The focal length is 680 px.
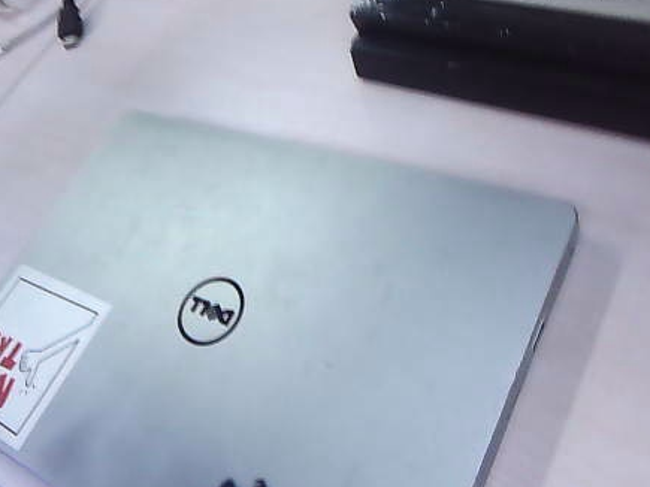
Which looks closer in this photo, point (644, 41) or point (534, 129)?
point (644, 41)

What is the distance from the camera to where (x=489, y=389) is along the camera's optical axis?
0.301 metres

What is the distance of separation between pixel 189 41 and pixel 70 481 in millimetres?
340

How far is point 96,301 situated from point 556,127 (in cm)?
28.2

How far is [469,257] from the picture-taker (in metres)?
0.335

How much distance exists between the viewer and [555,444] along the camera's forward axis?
0.297m

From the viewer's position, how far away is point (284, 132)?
1.468 ft

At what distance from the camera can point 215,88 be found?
1.624 ft

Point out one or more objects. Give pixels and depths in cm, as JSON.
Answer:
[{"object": "round Dell logo", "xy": [212, 311], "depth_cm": 36.9}, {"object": "white red-lettered sticker", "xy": [21, 357], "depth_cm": 40.0}]

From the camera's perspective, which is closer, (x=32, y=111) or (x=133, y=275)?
(x=133, y=275)

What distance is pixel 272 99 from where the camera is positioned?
18.42 inches

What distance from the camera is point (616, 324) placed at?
31.3 cm

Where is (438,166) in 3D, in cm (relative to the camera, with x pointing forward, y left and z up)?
(39.0, -6.5, 4.4)

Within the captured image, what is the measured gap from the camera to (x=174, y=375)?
35.6 cm

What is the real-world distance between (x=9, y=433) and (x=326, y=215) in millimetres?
211

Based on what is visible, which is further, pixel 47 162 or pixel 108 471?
pixel 47 162

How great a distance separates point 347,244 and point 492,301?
0.083m

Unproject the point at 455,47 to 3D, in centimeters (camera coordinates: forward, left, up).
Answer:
(39.1, -7.5, 11.3)
